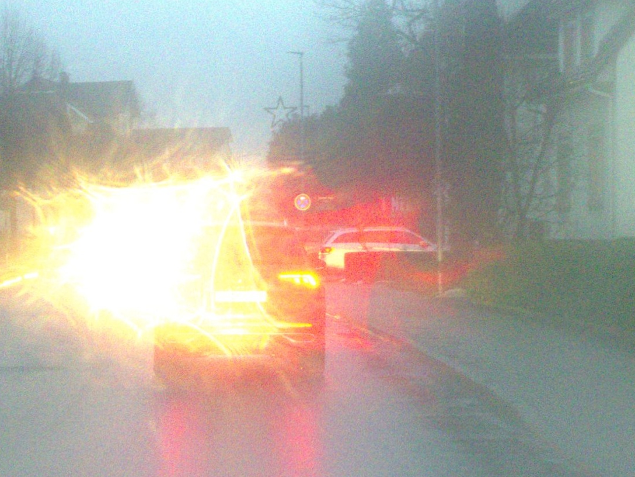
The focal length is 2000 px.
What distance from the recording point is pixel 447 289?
42.9 m

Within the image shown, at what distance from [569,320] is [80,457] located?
53.6 feet

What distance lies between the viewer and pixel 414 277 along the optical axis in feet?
157

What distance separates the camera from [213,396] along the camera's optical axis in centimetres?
1991

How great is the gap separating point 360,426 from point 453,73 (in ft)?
97.8

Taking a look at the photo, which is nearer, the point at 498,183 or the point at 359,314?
the point at 359,314

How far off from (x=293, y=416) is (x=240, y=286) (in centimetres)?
139

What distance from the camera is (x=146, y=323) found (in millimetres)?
19842

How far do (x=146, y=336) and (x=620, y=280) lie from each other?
798cm

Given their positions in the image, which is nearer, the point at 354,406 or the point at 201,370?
the point at 354,406

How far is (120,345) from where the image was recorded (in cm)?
1980

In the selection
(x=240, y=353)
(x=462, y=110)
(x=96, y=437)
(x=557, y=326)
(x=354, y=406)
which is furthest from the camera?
(x=462, y=110)

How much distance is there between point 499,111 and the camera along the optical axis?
4224 centimetres

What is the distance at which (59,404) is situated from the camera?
59.1ft

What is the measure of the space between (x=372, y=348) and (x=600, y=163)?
1035 inches

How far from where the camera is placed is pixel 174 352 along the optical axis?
19931mm

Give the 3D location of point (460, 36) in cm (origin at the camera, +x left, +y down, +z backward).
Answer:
(-316, -442, -4420)

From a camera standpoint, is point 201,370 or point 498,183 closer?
point 201,370

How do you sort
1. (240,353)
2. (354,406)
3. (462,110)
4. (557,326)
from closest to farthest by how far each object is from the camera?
(354,406) < (240,353) < (557,326) < (462,110)

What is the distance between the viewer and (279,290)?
2005 centimetres

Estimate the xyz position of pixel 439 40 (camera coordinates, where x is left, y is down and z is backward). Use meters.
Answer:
(-2.66, -4.28, -43.72)

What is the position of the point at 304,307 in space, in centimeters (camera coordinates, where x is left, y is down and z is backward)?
(13, 68, -2000)

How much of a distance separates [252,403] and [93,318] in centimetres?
180
